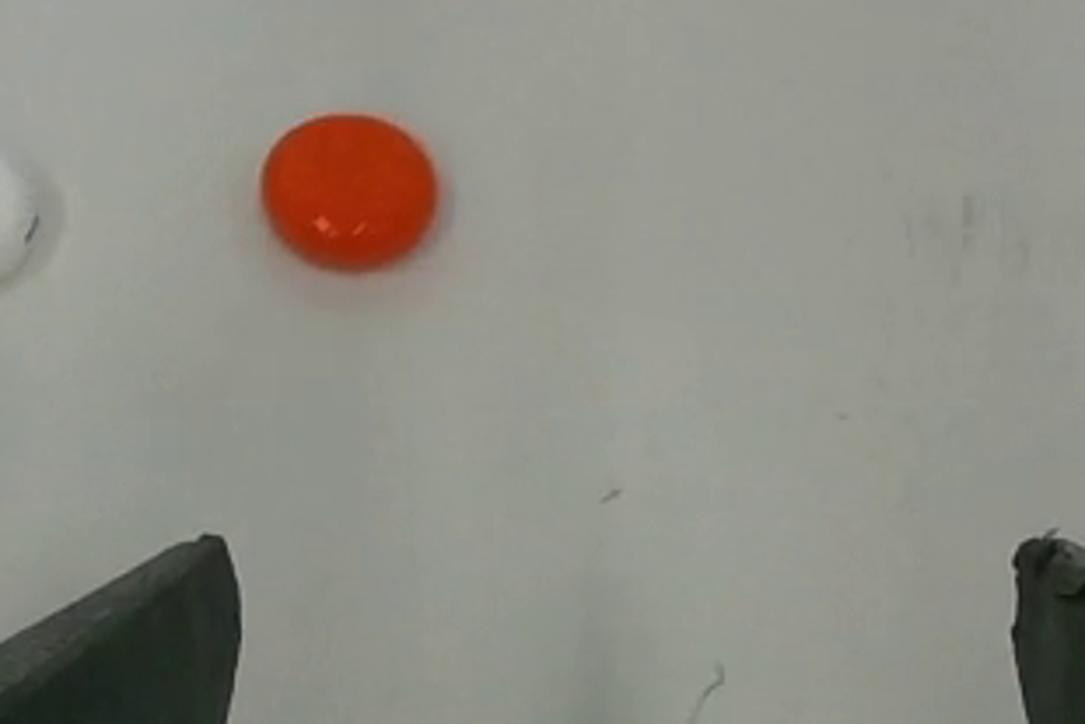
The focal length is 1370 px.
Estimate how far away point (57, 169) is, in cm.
38.7
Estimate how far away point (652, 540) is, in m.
0.353
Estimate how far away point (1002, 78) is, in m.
0.464
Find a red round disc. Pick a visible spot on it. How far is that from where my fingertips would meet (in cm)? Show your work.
Where the fingertips would meet: pixel (623, 565), depth: about 14.9 cm
Red round disc: pixel (348, 187), depth: about 37.7 cm
Forward = object depth - fingertip depth = 37.7 - 14.9 = 22.8 cm
Right of the fingertips: about -7.9 cm
Down from the fingertips: about -7.8 cm
Straight-line distance = sqrt(forward^2 + right^2 + down^2) = sqrt(22.8^2 + (-7.9)^2 + (-7.8)^2) = 25.4 cm
